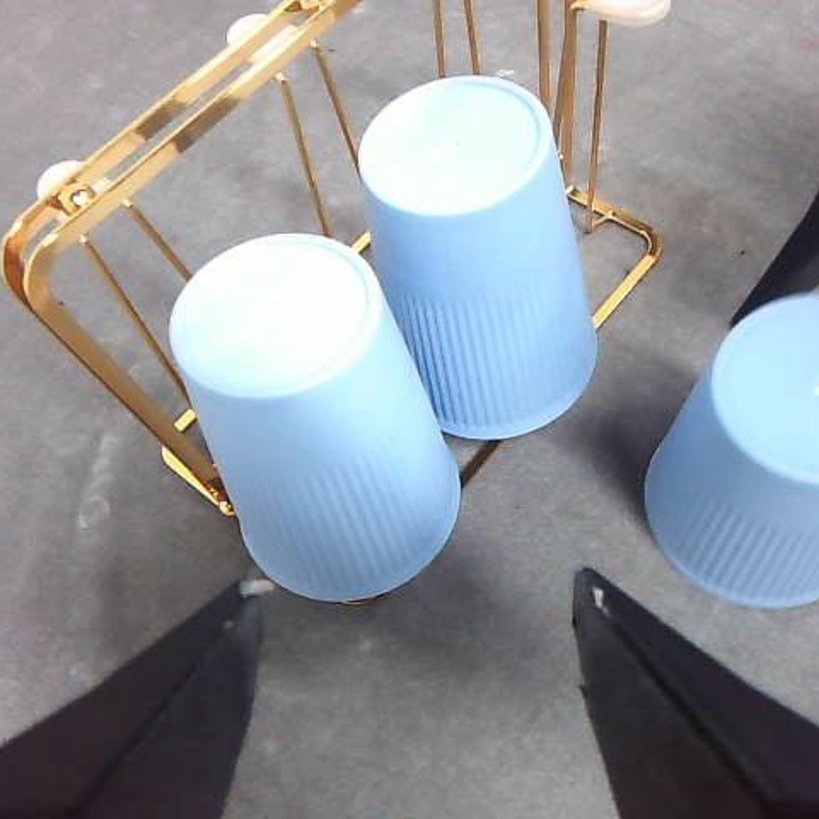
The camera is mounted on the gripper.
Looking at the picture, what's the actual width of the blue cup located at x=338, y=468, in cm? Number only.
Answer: 6.3
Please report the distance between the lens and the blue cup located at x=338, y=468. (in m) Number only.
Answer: 0.213
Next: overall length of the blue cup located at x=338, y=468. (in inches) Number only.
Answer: 4.6
